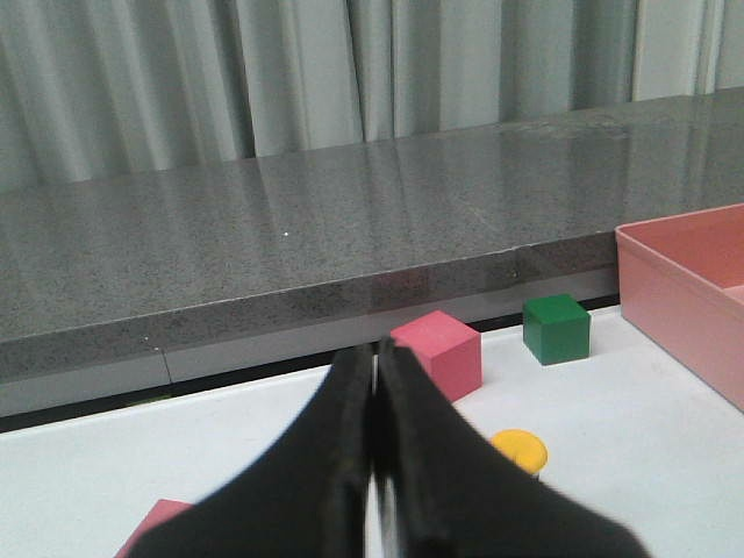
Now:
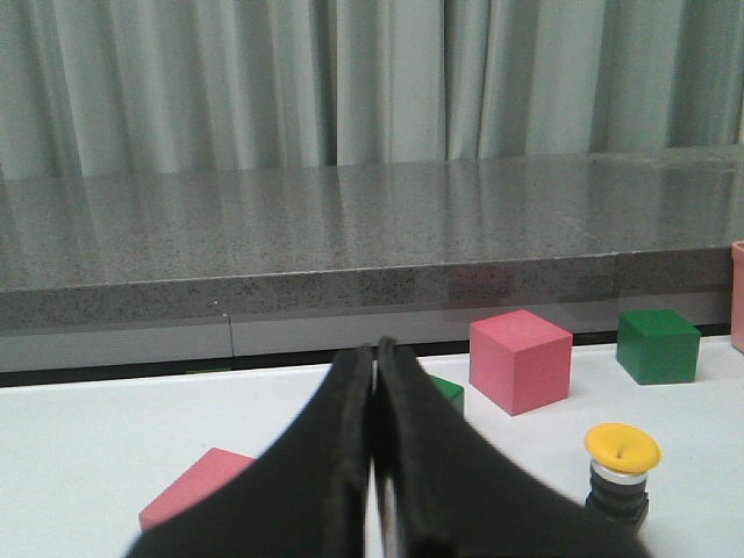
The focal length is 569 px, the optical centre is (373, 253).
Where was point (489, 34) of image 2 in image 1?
[393, 14]
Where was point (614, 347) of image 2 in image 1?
[521, 329]
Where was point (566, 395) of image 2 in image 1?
[480, 385]
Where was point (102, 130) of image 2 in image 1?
[4, 144]
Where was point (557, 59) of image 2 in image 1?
[461, 34]
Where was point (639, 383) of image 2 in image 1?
[542, 364]
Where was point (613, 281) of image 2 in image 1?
[516, 272]
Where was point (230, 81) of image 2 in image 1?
[134, 81]
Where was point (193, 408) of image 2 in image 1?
[138, 444]
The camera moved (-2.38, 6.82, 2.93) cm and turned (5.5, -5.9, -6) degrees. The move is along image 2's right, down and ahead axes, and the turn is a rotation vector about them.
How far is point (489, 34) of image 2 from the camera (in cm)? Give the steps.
Match in image 1: (393, 14)
Lens distortion: small
Without the rotation = (393, 14) rotated by (-5.5, 5.9, 6) degrees = (472, 80)
Disparity in y = 80 − 34 = 46 px
Pixels from centre = 80 − 253 = -173 px
Depth = (focal length × move down − pixels from centre × move ahead) / disparity = (569 × 6.82 − (-173) × 2.93) / 46 = (3880.58 − (-506.89)) / 46 = 4387.47 / 46 = 95.4 cm
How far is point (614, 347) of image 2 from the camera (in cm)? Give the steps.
Match in image 1: (521, 329)
Lens distortion: small
Without the rotation = (521, 329) rotated by (-5.5, 5.9, 6) degrees = (577, 408)
Disparity in y = 408 − 347 = 61 px
Pixels from centre = 408 − 253 = 155 px
Depth = (focal length × move down − pixels from centre × move ahead) / disparity = (569 × 6.82 − 155 × 2.93) / 61 = (3880.58 − 454.15) / 61 = 3426.43 / 61 = 56.2 cm
